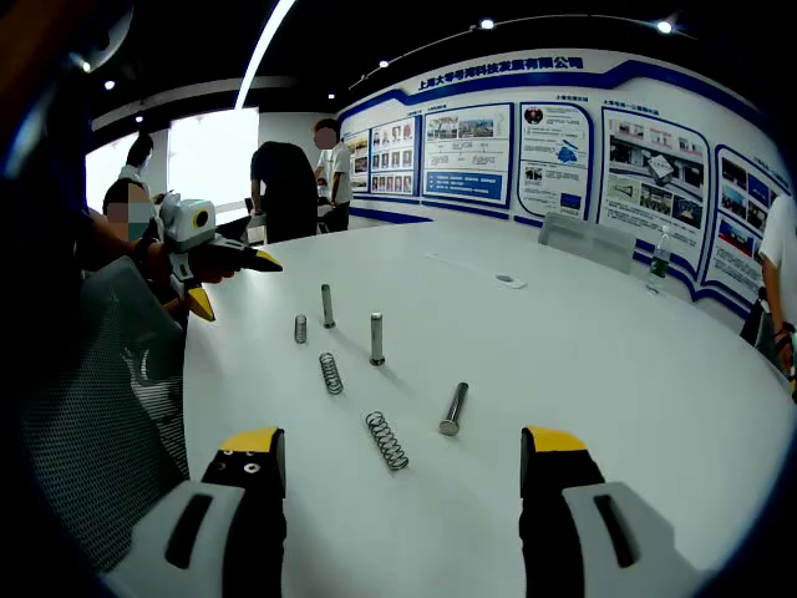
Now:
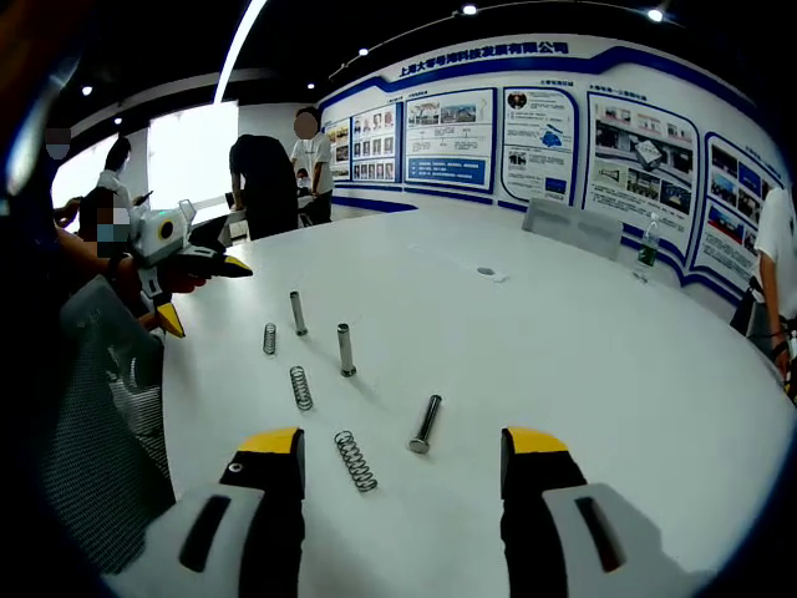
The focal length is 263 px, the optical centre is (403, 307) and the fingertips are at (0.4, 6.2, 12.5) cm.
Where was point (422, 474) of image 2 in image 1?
[451, 455]
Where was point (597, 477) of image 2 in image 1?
[613, 475]
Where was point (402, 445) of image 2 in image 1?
[432, 427]
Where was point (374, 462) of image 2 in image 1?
[404, 443]
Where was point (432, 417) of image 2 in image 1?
[460, 403]
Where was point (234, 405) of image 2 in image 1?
[262, 388]
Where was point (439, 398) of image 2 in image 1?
[466, 386]
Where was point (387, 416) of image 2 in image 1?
[416, 402]
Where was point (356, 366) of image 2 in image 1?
[384, 357]
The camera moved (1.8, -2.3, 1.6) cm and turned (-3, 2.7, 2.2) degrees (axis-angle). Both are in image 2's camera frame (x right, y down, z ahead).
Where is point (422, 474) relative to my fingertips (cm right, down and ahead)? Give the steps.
Same point in image 1: (451, 455)
Lens distortion: too large to triangulate
Estimated depth ≈ 17.1 cm
Right of the camera ≈ 1.5 cm
Down from the camera ≈ 12.7 cm
From the fingertips = (right, down, depth) − fingertips = (1.5, 12.7, 17.1) − (0.4, 6.2, 12.5) = (1.1, 6.5, 4.6) cm
Between the fingers? no
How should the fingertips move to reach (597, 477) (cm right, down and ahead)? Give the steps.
Same point in image 1: (613, 475)
Lens distortion: too large to triangulate
Estimated depth ≈ 14.3 cm
Right of the camera ≈ 16.7 cm
Down from the camera ≈ 14.7 cm
From the fingertips = (right, down, depth) − fingertips = (16.7, 14.7, 14.3) − (0.4, 6.2, 12.5) = (16.3, 8.5, 1.8) cm
Between the fingers? no
